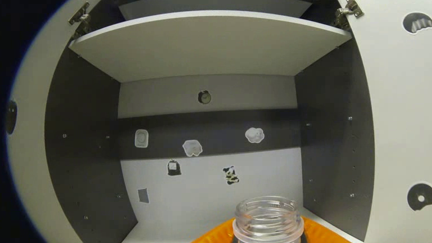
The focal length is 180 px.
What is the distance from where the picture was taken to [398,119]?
0.13 m

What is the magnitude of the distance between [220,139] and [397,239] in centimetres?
41.8

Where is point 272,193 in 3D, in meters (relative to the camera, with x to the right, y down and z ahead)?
(0.140, 0.214, 0.418)

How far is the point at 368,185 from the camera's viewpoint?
7.18 inches

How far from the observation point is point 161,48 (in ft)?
0.97

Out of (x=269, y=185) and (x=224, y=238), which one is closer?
(x=224, y=238)

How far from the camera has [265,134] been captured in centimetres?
43.0

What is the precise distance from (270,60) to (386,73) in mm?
247

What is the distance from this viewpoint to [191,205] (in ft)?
1.35

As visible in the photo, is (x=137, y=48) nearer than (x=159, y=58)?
Yes

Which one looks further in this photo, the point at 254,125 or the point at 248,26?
the point at 254,125

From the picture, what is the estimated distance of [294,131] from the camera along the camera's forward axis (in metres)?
0.43

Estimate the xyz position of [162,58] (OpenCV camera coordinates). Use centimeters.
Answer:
(-11.8, -14.5, 34.3)

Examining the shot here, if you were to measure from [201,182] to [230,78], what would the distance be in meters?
0.30

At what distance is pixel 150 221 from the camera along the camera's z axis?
1.327ft

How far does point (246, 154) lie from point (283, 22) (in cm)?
33.4

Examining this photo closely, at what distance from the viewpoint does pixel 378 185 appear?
15.6cm
